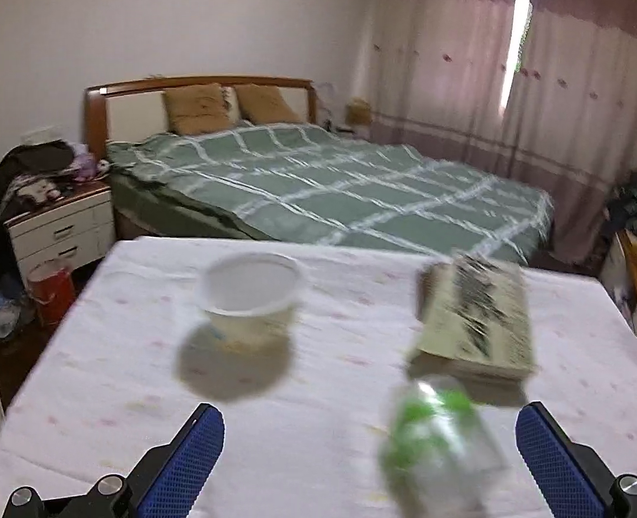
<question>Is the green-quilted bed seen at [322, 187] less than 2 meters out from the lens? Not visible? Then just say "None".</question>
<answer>yes</answer>
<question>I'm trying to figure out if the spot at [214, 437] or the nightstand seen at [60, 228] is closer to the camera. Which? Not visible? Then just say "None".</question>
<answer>the spot at [214, 437]</answer>
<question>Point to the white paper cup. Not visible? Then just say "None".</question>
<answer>[252, 296]</answer>
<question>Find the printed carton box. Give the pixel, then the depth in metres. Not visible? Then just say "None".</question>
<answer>[478, 316], 0.27 meters</answer>
